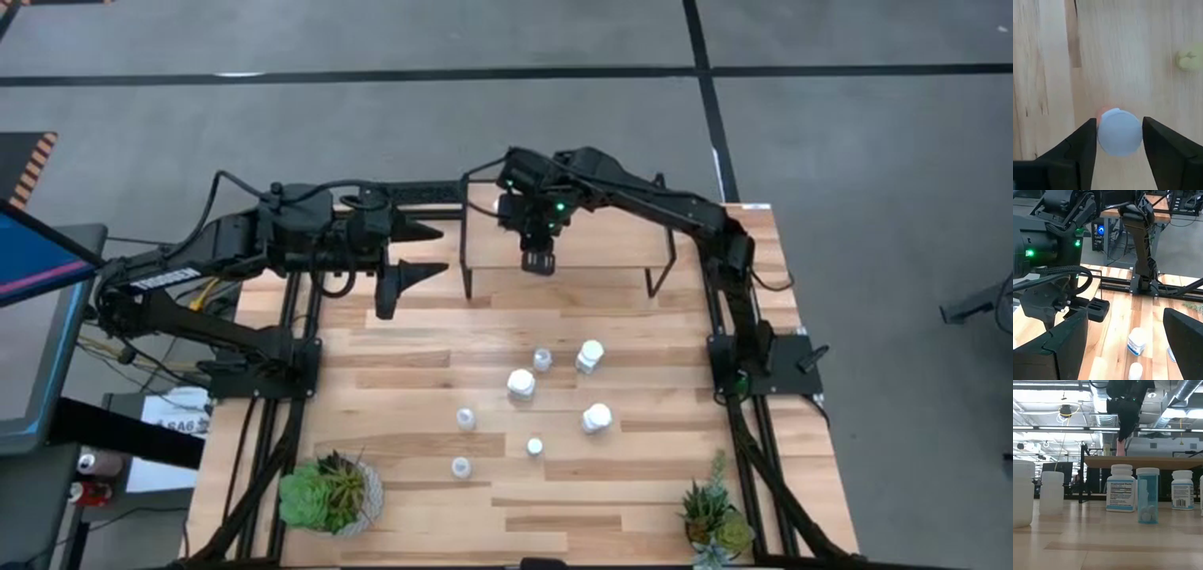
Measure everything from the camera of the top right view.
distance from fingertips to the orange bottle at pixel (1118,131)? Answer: About 11 mm.
